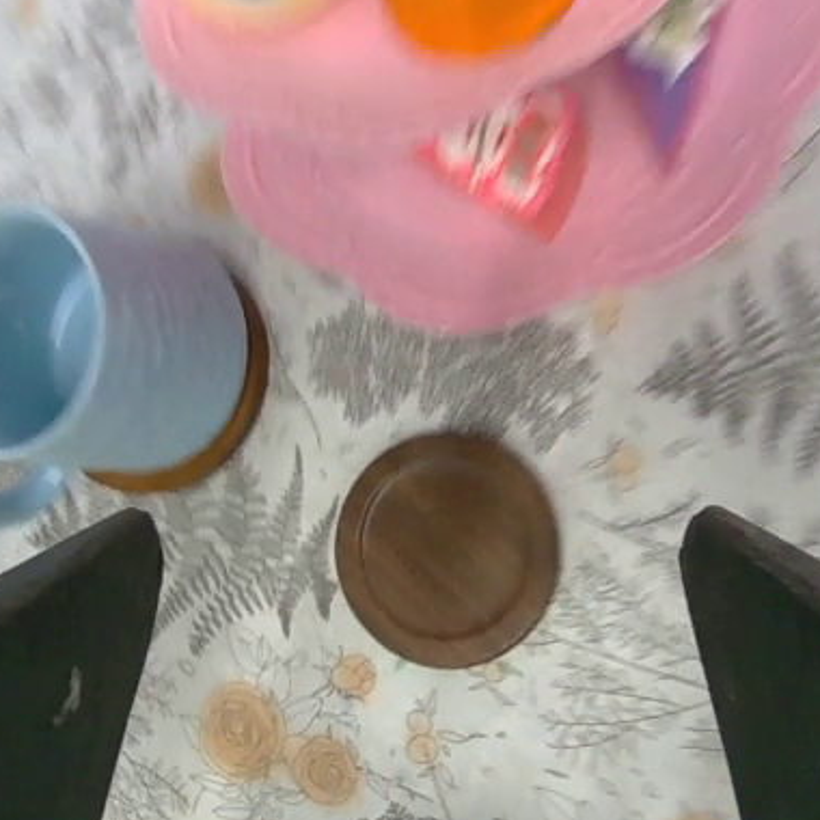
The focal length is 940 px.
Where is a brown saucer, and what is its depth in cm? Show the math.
Position in the image: (445, 542)
Opposite edges: (446, 434), (446, 667)
Size in pixels = 667 − 434 = 233 px
Actual size ≈ 8.9 cm
Depth = focal length × actual size ÷ size in pixels = 940 × 8.9 ÷ 233 = 35.9 cm
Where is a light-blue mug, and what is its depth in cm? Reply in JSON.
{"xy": [63, 326], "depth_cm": 38.5}
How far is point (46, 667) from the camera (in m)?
0.107
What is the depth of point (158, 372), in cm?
33.4
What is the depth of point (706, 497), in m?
0.334
